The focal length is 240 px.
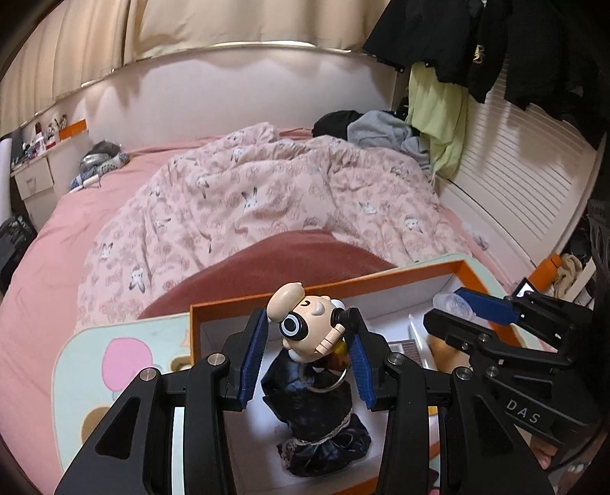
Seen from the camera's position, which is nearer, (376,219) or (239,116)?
(376,219)

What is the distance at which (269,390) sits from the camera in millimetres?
124

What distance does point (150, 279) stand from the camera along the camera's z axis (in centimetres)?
41.4

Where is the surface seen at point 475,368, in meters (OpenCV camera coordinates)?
(0.086, 0.057, 0.084)

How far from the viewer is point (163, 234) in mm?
489

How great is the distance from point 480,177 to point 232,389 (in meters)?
0.999

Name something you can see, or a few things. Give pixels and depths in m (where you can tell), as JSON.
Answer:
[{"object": "metal key ring", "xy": [330, 383]}, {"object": "cartoon figurine keychain", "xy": [309, 326], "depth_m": 0.095}, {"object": "dark frilled cloth", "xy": [320, 438], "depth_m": 0.104}, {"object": "orange box", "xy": [463, 267], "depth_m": 0.194}]

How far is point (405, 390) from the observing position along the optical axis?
0.060 meters

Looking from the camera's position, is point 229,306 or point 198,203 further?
point 198,203

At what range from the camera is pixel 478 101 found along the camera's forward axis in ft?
1.550

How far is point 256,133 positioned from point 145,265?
2.537ft

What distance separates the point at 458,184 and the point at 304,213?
2.506 feet

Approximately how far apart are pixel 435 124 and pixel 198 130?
3.809 feet

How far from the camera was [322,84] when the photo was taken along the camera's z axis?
1.013 m

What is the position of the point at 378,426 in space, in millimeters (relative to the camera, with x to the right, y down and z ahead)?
(59, 135, 143)

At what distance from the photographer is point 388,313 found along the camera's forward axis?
0.207 m

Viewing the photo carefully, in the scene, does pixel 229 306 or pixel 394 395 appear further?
pixel 229 306

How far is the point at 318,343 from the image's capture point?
9.3cm
